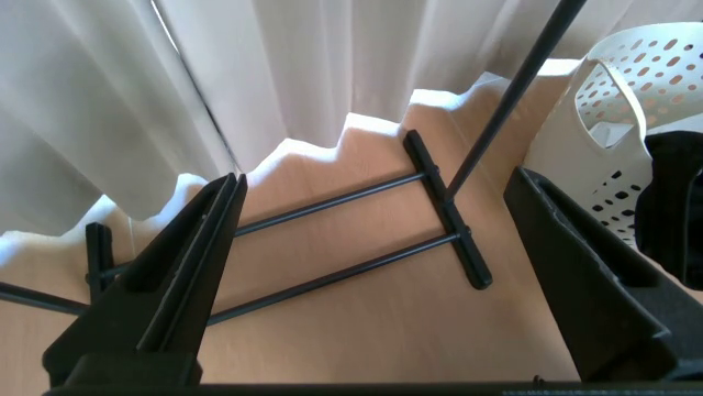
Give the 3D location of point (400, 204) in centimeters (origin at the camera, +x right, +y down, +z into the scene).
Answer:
(12.5, 1.9, 85.2)

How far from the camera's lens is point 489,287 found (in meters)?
0.77

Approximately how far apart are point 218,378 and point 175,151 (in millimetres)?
464

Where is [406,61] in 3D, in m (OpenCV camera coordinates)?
(0.122, -0.275, 0.737)

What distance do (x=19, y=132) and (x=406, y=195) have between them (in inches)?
29.06

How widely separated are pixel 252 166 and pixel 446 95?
547 millimetres

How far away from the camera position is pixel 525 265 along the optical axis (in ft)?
2.58

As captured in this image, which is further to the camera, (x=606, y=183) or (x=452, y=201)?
(x=452, y=201)

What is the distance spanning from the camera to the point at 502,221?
0.83 m

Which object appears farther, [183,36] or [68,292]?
[68,292]

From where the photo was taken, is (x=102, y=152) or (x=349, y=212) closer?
(x=102, y=152)

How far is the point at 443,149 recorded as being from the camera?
924mm

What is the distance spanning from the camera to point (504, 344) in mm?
714

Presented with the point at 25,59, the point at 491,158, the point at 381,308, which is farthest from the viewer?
the point at 491,158

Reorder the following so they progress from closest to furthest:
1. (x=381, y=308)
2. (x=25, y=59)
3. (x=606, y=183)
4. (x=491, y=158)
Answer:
(x=25, y=59) < (x=606, y=183) < (x=381, y=308) < (x=491, y=158)

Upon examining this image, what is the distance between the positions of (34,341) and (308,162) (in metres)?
0.67

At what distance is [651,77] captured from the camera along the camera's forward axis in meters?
0.77

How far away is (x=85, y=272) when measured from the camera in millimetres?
771

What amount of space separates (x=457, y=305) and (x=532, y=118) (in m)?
0.56

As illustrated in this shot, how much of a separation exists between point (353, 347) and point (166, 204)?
1.762 ft

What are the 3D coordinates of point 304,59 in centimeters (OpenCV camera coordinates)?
(-7.7, -24.6, 65.3)

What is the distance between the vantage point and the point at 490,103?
3.261 feet

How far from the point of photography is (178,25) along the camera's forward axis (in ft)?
1.62
